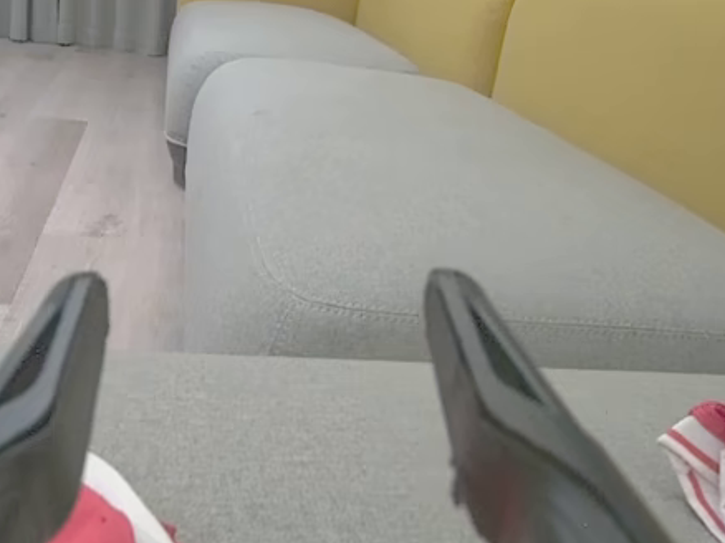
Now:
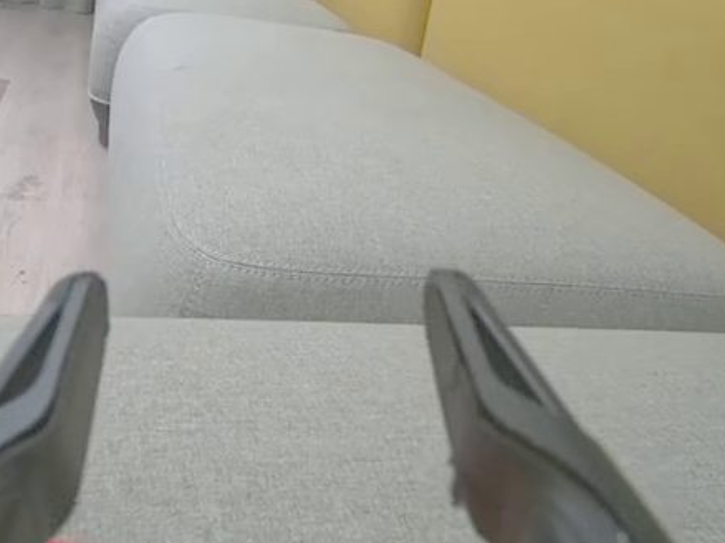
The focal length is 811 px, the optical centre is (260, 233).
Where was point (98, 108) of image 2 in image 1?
[174, 149]
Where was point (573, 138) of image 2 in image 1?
[650, 180]
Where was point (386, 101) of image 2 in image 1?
[462, 145]
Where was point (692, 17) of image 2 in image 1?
out of view
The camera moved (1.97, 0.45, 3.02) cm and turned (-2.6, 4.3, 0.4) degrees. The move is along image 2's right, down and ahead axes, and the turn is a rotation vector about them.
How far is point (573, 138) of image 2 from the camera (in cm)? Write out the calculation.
In image 1: (650, 180)
Lens distortion: small
Without the rotation = (650, 180) rotated by (2.6, -4.3, -0.4) degrees = (578, 143)
Disparity in x = 578 - 573 = 5 px, too small to triangulate
Depth ~ 108.4 cm
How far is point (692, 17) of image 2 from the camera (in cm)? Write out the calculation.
In image 1: out of view, so can't triangulate
Depth ~ 89.7 cm
